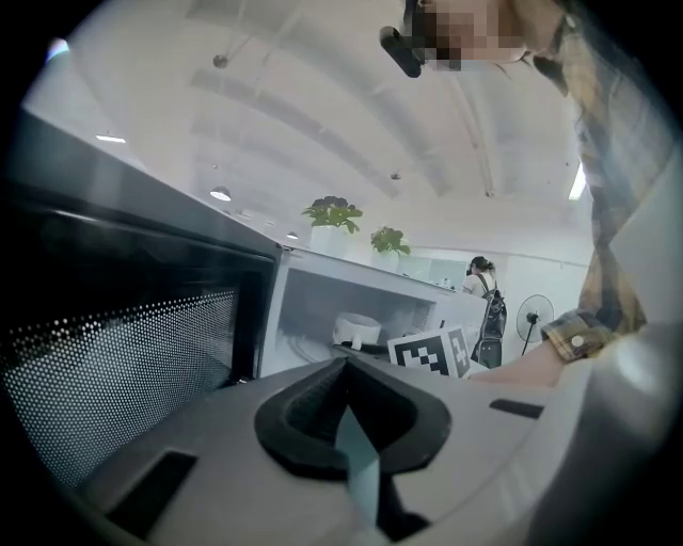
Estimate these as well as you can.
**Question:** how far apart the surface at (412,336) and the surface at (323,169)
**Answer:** 435.2cm

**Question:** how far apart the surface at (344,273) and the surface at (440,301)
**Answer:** 20.2cm

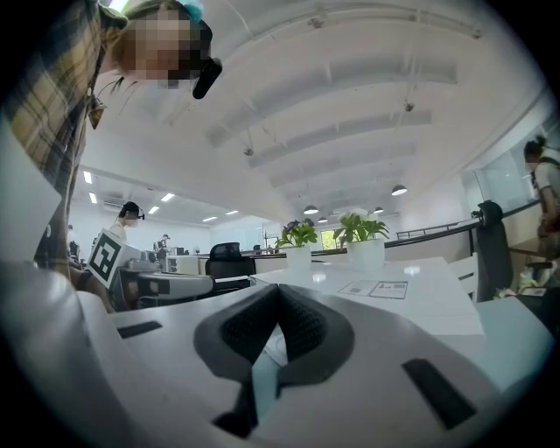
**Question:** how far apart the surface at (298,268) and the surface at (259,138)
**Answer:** 336.0cm

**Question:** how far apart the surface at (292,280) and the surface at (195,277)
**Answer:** 18.2cm

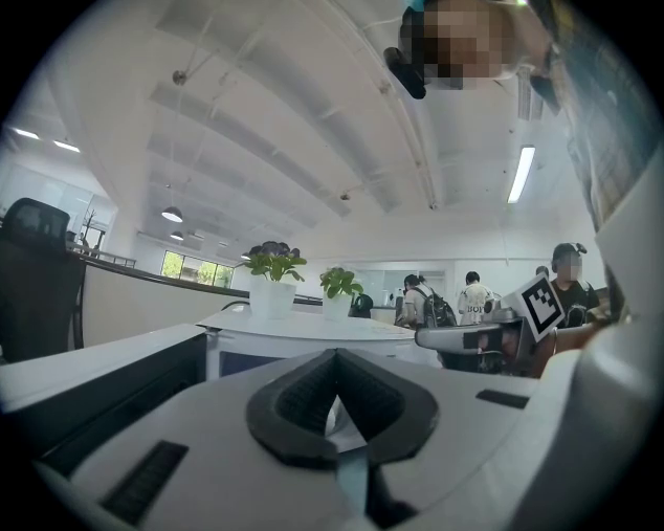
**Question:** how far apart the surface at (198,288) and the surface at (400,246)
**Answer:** 387.4cm

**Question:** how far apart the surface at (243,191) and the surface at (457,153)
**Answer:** 467.7cm

